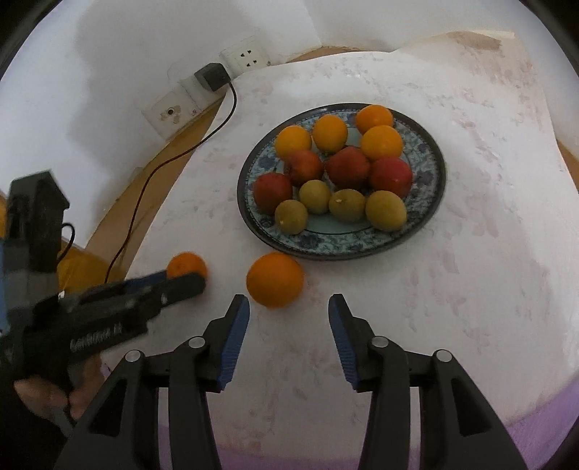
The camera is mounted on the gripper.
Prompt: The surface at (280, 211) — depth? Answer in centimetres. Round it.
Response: 15 centimetres from the camera.

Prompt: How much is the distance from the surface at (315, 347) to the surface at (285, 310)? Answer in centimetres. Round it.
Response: Around 3 centimetres, point to point.

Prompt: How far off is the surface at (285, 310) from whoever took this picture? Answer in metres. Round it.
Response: Approximately 0.15 metres.

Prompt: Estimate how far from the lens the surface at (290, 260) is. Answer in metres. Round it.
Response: Roughly 0.14 metres.

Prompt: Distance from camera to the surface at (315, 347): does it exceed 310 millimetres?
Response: No

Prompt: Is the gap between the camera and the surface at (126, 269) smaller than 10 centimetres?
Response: No

